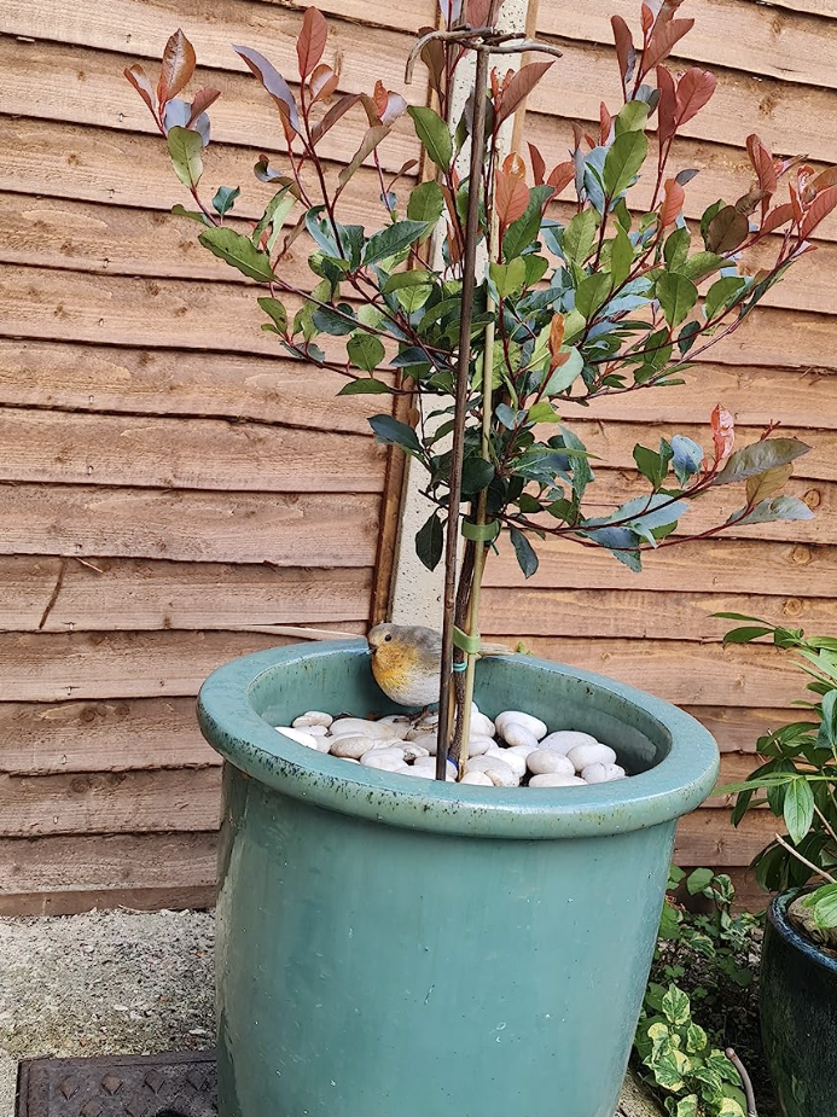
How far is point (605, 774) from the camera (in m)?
1.64
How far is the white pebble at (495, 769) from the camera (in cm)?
158.7
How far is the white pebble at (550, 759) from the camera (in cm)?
164.4
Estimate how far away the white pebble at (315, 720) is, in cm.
171.5
